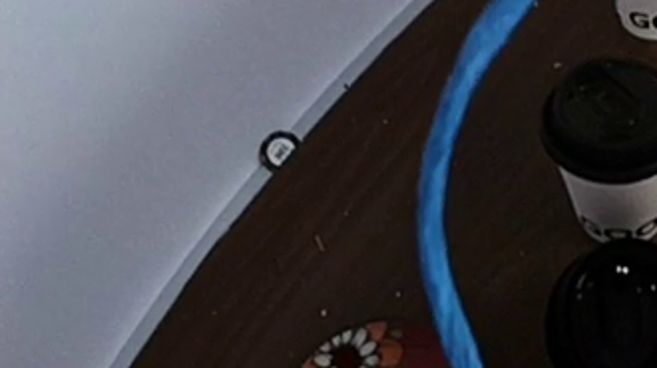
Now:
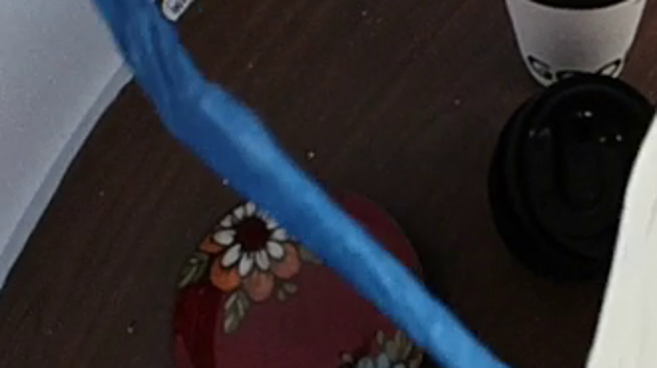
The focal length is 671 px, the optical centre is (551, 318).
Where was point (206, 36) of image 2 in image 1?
[306, 185]
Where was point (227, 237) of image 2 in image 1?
[325, 360]
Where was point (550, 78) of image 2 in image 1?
[600, 234]
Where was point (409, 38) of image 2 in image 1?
[481, 196]
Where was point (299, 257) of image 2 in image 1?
out of view
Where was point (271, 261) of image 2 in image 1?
out of view
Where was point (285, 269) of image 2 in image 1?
out of view
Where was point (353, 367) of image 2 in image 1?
out of view
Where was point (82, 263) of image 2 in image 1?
out of view
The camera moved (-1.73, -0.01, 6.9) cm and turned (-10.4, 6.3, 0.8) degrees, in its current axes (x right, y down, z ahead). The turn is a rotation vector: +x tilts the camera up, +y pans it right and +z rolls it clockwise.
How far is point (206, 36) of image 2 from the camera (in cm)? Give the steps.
Match in image 1: (306, 185)
Lens distortion: too large to triangulate
Depth ~ 40.7 cm
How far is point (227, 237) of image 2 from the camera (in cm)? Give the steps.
Match in image 1: (325, 360)
Lens distortion: too large to triangulate
Depth ~ 35.9 cm
